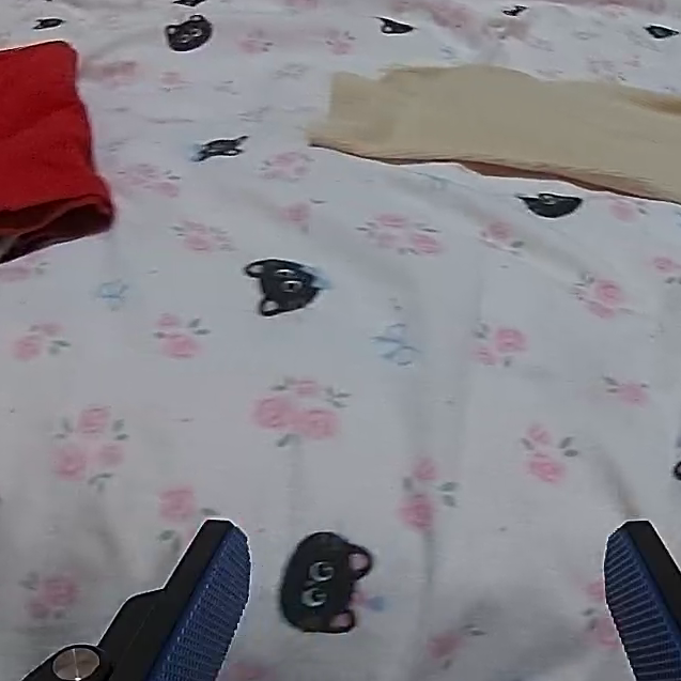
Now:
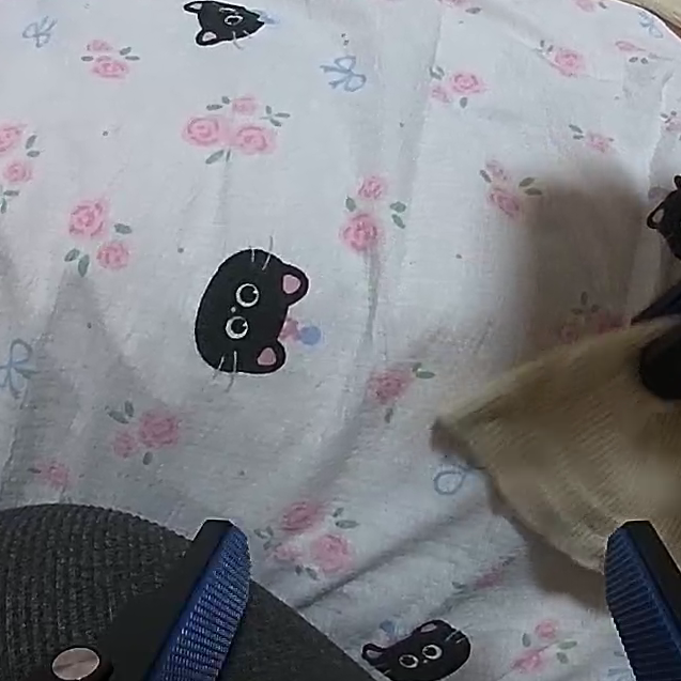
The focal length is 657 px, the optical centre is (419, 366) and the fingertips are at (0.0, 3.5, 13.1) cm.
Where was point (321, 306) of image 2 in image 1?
[384, 579]
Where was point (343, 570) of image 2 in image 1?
out of view
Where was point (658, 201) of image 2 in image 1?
out of view
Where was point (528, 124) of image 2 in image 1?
[566, 380]
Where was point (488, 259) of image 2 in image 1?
[529, 529]
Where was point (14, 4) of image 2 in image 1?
[85, 257]
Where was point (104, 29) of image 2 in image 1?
[172, 300]
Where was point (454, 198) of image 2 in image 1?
[498, 471]
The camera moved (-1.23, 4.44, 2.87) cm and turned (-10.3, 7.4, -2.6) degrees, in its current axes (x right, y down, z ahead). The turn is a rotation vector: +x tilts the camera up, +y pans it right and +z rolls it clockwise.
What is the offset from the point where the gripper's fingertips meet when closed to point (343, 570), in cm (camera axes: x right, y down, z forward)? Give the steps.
Same point in image 1: out of view, so can't triangulate
Depth by eye ≈ 18.1 cm
Right of the camera ≈ -2.2 cm
Down from the camera ≈ 5.8 cm
Offset = (right, down, depth) - fingertips = (-2.2, 5.8, 18.1) - (0.0, 3.5, 13.1) = (-2.2, 2.3, 5.0) cm
Would the fingertips close on that exact spot? no
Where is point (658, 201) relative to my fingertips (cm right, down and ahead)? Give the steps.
Same point in image 1: out of view, so can't triangulate
Depth by eye ≈ 19.0 cm
Right of the camera ≈ 7.4 cm
Down from the camera ≈ -5.1 cm
Offset = (right, down, depth) - fingertips = (7.4, -5.1, 19.0) - (0.0, 3.5, 13.1) = (7.4, -8.6, 5.9) cm
Would the fingertips close on that exact spot? no
